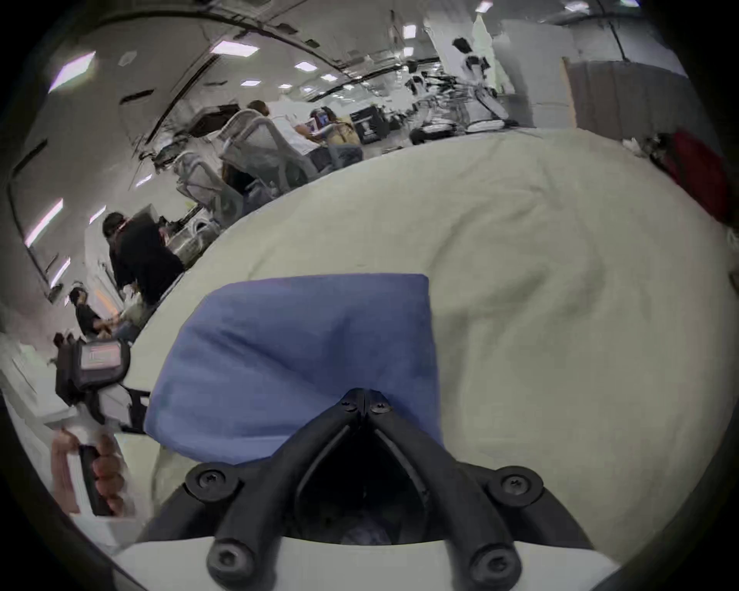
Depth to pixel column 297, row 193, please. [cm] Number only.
83.1
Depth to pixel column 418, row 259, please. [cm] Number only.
21.0
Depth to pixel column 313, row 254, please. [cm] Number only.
30.9
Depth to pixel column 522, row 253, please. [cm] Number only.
16.4
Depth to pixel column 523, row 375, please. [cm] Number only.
10.5
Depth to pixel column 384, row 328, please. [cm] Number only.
14.6
